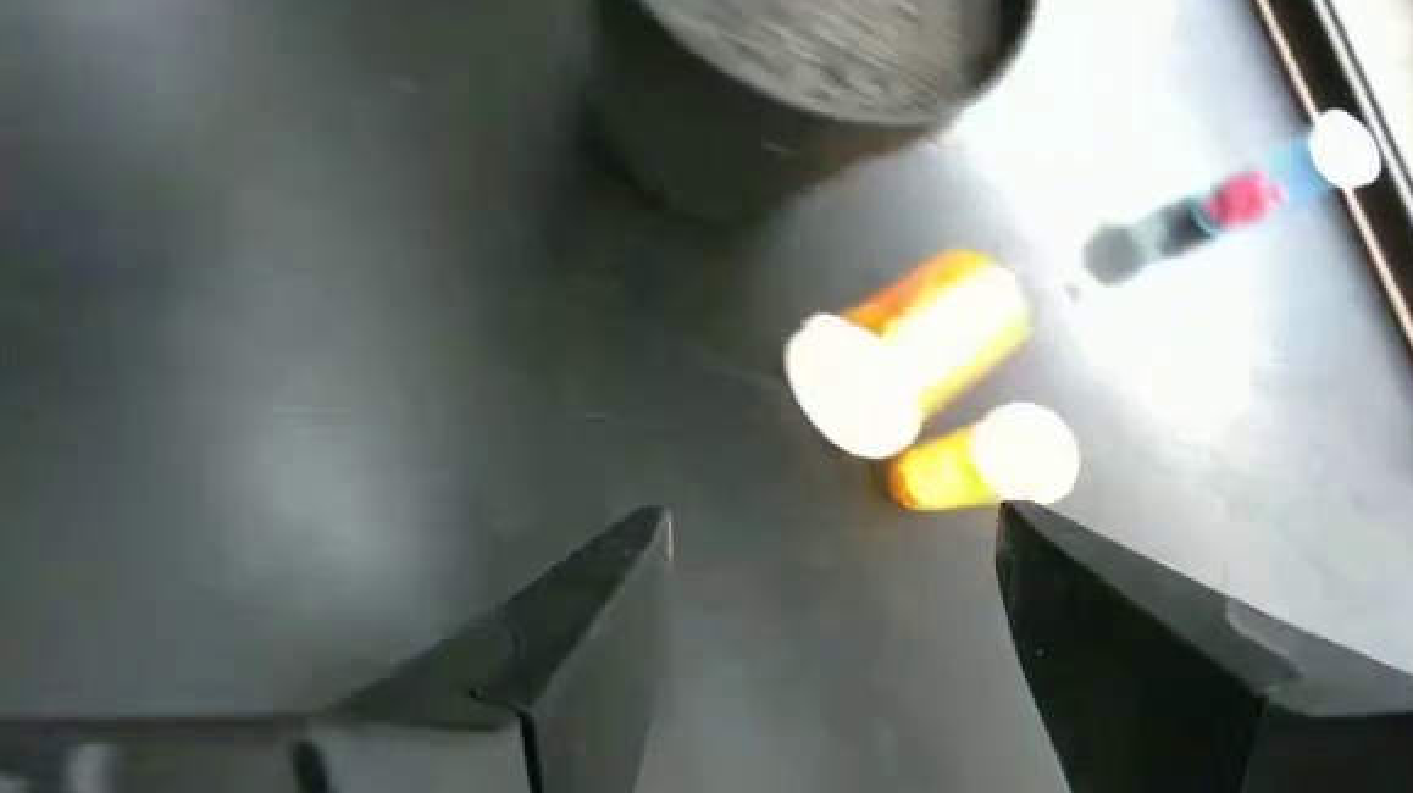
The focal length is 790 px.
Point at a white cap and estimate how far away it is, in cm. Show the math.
Location: (848, 376)
Endpoints: (801, 330), (904, 445)
Span in the image = sqrt((904 - 801)^2 + (445 - 330)^2) = 154 px
Actual span ≈ 5.1 cm
Distance = focal length * actual span / span in the image = 790 * 5.1 / 154 = 26.2 cm
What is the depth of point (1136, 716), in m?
0.074
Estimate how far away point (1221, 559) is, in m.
0.300
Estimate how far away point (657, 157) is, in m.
0.220
